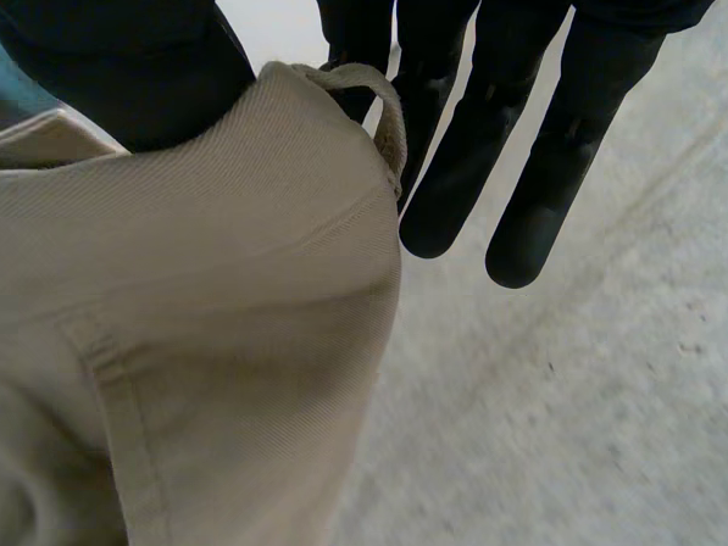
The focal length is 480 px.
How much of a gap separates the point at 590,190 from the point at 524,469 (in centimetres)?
42.0

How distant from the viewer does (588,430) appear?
2.082 feet

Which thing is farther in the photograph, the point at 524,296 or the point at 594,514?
the point at 524,296

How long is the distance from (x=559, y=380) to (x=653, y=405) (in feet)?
0.38

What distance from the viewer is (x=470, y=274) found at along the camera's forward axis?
762 mm

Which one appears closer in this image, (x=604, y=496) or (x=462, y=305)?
(x=604, y=496)

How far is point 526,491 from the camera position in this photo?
0.64m

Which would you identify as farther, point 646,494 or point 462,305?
point 462,305

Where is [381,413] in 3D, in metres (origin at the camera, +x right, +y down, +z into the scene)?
(0.027, 0.219, 0.748)

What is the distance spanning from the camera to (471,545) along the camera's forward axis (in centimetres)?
64.4

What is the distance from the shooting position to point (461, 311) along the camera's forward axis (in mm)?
749

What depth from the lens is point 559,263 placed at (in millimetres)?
711

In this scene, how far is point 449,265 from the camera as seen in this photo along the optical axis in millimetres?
781

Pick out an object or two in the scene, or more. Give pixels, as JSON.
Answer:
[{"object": "beige garment", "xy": [188, 326]}]

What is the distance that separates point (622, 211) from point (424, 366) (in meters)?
0.37

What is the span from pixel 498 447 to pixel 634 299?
28.0 centimetres

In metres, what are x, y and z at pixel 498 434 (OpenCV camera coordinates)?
(0.189, 0.228, 0.675)

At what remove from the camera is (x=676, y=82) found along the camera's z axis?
0.71 m
